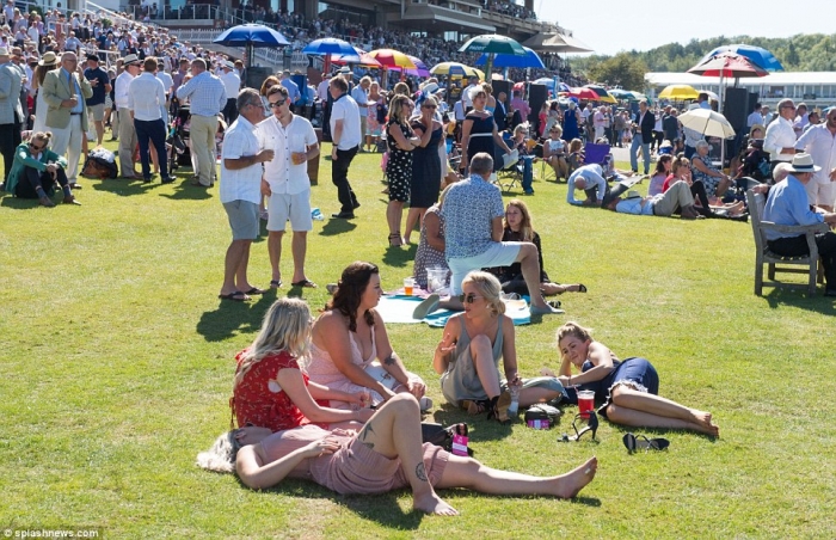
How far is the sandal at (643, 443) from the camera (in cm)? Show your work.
Edge pixels: (622, 441), (668, 448)
True size ≈ 26.6 cm
Size in pixels = sqrt((668 - 622)^2 + (448 - 441)^2) = 47 px
Focal length ≈ 1010 px
Distance from the camera = focal length * true size / size in pixels = 1010 * 26.6 / 47 = 571.6 cm
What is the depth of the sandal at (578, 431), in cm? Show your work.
Edge pixels: (557, 439), (594, 439)
True size ≈ 22.3 cm
Size in pixels = 594 - 557 = 37 px
Distance from the camera = focal length * true size / size in pixels = 1010 * 22.3 / 37 = 608.7 cm
